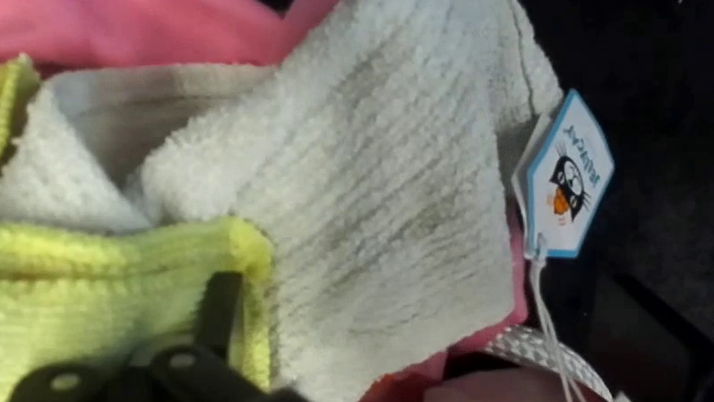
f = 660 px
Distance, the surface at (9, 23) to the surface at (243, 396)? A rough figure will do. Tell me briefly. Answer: They're about 13 centimeters apart.
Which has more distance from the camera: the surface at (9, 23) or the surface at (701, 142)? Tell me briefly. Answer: The more distant is the surface at (701, 142).
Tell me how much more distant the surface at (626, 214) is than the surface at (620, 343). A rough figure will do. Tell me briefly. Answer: I'd say 7 centimeters.
